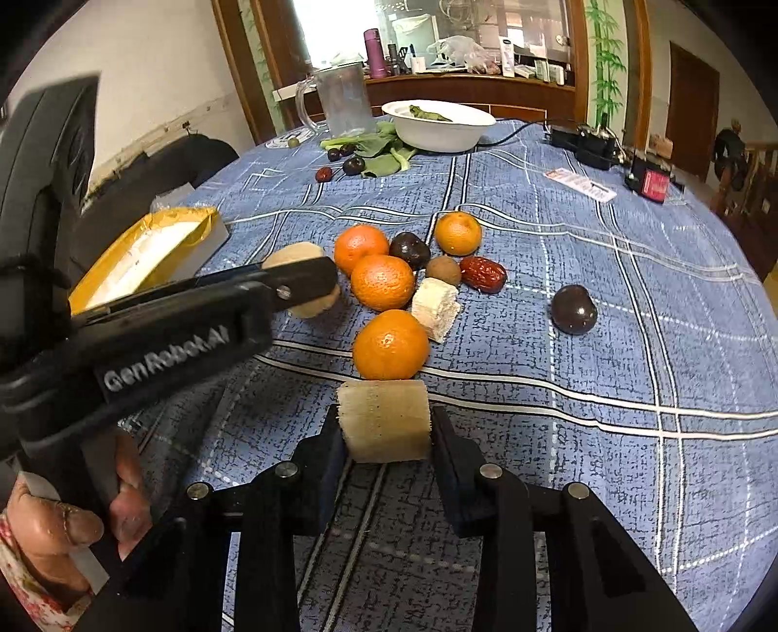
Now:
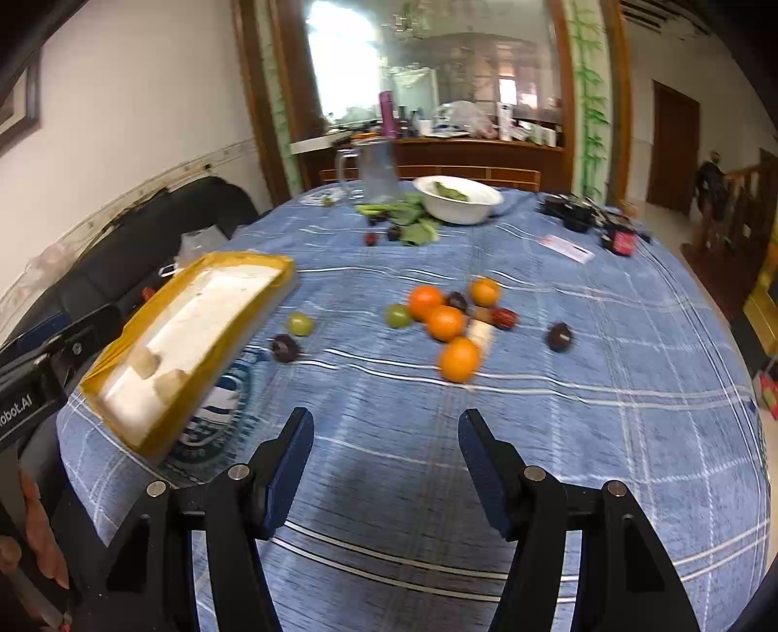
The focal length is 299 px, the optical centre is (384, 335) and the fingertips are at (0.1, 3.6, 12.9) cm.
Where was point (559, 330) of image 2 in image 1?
[572, 296]
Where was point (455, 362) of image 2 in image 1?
[377, 349]
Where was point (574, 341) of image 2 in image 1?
[594, 316]
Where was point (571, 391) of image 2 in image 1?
[584, 408]
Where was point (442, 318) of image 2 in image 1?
[371, 274]
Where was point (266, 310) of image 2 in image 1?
[179, 275]
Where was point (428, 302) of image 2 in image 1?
[359, 250]
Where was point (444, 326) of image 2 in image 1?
[374, 288]
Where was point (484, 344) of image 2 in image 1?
[442, 318]
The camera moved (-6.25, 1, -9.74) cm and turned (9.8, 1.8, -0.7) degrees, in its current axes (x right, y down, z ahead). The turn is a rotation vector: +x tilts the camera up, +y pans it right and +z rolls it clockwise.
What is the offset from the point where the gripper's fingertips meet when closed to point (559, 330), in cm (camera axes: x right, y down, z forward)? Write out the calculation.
Same point in image 1: (572, 296)
Lens distortion: too large to triangulate
Depth by eye ≈ 23.9 cm
Right of the camera ≈ 16.0 cm
Down from the camera ≈ -0.5 cm
From the fingertips = (right, down, depth) − fingertips = (16.0, -0.5, 23.9) − (0.1, 3.6, 12.9) = (15.9, -4.1, 11.0) cm
Between the fingers? no
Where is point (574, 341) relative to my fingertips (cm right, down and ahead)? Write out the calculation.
Same point in image 1: (594, 316)
Lens distortion: too large to triangulate
Depth by eye ≈ 24.9 cm
Right of the camera ≈ 18.5 cm
Down from the camera ≈ 0.5 cm
From the fingertips = (right, down, depth) − fingertips = (18.5, 0.5, 24.9) − (0.1, 3.6, 12.9) = (18.4, -3.1, 12.0) cm
Between the fingers? no
